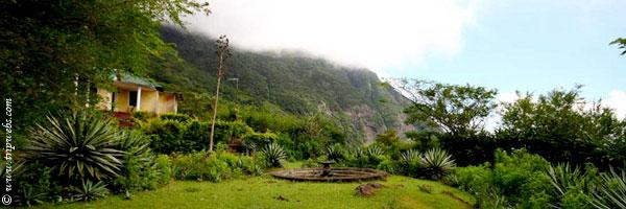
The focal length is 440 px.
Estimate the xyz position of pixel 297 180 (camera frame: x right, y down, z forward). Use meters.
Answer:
(-0.57, 2.87, 16.75)

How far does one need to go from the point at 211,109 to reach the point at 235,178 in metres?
27.0

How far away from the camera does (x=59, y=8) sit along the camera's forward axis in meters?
7.00

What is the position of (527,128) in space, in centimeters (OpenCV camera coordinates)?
(1097, 120, 2261)

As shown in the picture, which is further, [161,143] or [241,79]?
[241,79]

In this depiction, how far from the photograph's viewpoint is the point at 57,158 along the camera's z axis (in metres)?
10.6

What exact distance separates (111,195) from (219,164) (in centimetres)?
601

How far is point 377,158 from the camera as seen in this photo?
2288 cm

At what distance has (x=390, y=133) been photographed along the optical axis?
36.7m

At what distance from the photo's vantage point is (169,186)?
44.3 feet

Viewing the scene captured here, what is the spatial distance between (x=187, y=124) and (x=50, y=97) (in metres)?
18.5

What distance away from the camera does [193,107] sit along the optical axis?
4412 cm

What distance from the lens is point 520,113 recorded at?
28.5 metres

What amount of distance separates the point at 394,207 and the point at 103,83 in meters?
7.24

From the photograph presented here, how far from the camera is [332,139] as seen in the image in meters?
36.6

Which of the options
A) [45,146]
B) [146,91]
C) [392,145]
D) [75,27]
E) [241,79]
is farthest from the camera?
[241,79]

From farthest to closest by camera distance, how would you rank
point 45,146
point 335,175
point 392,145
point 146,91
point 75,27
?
point 146,91, point 392,145, point 335,175, point 45,146, point 75,27

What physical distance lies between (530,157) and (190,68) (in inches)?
2462

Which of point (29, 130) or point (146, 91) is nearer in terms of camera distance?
point (29, 130)

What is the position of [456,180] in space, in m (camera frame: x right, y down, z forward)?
(5.55, 2.93, 17.11)

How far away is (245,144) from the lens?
91.0 ft

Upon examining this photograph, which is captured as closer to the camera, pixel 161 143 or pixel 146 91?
pixel 161 143

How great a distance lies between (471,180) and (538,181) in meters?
6.76
